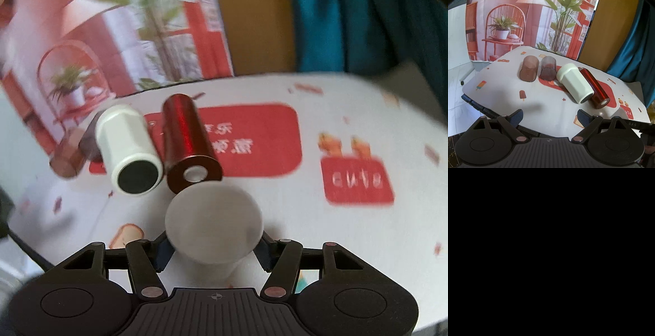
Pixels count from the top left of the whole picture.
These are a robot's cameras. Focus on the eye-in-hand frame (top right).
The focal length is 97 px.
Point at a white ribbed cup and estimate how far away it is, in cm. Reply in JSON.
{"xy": [575, 84], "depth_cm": 30.8}
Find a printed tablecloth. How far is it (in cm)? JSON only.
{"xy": [546, 100], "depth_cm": 31.2}
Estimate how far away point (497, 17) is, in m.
0.580
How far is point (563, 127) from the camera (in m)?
0.256
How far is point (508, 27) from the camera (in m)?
0.657
